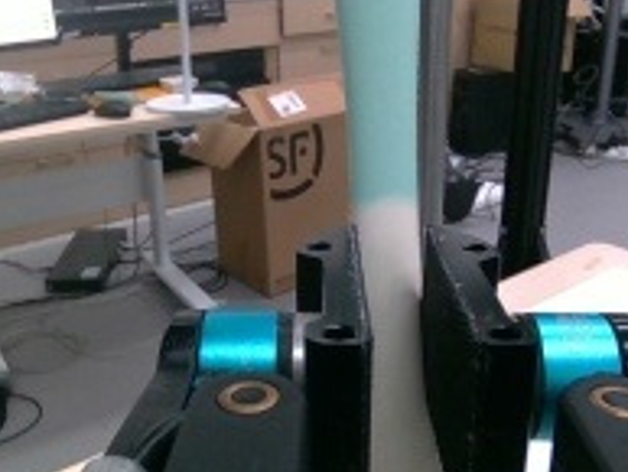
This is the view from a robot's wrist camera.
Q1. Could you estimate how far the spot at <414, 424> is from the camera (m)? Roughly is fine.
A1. 0.09m

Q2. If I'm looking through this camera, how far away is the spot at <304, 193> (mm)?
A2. 2160mm

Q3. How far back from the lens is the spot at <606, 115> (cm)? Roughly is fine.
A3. 365cm

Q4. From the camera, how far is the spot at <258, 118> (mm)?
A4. 2003mm

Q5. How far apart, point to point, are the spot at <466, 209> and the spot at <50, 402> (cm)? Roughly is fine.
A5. 167cm

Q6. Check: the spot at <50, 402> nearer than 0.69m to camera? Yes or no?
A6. no

